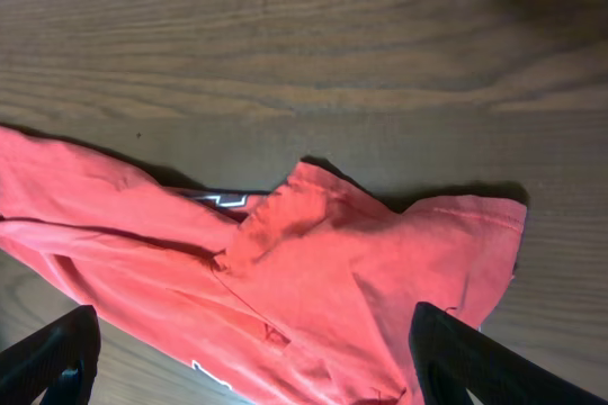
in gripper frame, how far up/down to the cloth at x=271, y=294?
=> It's 11.5 centimetres down in the gripper's frame.
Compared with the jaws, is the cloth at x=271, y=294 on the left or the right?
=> That's right.
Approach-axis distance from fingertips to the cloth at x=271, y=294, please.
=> Around 15.9 centimetres forward.
